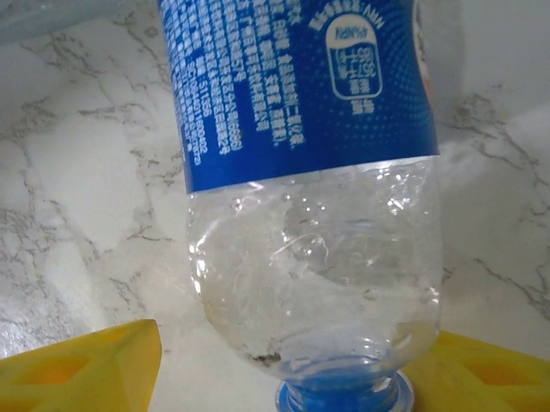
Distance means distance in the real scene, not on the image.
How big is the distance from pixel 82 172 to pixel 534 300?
155mm

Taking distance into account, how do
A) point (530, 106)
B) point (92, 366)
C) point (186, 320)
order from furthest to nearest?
point (186, 320) > point (530, 106) > point (92, 366)

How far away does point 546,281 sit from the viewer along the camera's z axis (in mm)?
93

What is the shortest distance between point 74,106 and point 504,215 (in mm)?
152

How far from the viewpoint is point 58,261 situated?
0.13 m

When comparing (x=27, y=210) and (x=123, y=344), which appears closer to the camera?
(x=123, y=344)

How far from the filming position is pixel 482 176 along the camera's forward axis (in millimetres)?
97

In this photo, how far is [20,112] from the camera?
13.5 cm

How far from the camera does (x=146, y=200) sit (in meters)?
0.12

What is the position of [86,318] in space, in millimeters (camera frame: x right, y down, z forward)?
(-72, 42, 128)

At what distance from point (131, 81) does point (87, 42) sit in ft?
0.08

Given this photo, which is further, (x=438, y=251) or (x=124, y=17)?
(x=124, y=17)

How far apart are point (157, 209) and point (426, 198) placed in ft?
0.29

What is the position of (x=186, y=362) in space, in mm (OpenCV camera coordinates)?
(-31, 54, 119)

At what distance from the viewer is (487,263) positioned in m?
0.10

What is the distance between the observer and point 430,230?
0.323 feet

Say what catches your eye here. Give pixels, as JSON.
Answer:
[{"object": "blue-label bottle", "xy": [301, 95]}]

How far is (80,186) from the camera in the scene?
0.13 metres
